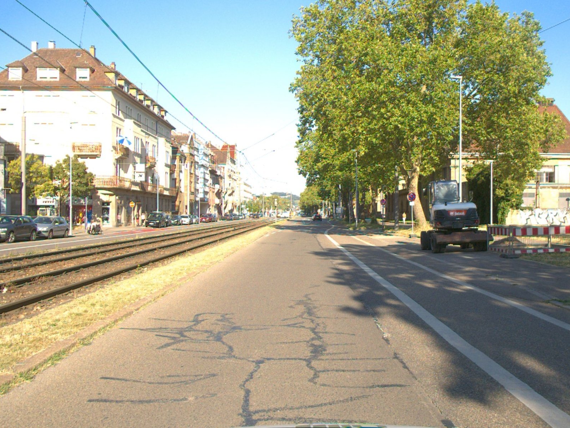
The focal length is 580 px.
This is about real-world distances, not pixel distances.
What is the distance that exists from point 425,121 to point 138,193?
177ft

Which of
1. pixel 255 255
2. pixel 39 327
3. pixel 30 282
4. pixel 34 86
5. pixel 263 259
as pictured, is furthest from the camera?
pixel 34 86

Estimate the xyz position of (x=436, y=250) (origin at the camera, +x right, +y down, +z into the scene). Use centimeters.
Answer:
(627, 144, 2359)

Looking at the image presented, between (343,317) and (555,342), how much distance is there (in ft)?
9.70

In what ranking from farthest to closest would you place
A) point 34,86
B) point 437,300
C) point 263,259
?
point 34,86 → point 263,259 → point 437,300

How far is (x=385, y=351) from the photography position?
650 cm

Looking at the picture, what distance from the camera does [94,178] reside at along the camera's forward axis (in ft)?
223

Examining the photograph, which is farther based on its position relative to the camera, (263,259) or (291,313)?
(263,259)

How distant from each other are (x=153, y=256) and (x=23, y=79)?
55.5m

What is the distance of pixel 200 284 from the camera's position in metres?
12.3

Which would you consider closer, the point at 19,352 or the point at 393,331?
the point at 19,352

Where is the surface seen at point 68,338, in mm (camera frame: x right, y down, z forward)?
(-2501, 1373, 6787)

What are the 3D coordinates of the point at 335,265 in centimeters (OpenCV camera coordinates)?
(152, 150, 1746)

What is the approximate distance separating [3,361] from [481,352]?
5039 millimetres

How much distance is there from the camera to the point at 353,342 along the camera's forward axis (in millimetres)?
6942

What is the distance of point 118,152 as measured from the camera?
232 feet

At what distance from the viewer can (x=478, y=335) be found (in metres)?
7.50

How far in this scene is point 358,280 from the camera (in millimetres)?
13640

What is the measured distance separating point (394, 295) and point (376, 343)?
4301mm

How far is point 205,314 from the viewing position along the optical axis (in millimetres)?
8782

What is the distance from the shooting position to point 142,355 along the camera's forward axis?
632 cm

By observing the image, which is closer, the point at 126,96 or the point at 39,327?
the point at 39,327

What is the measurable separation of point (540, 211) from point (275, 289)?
47336mm
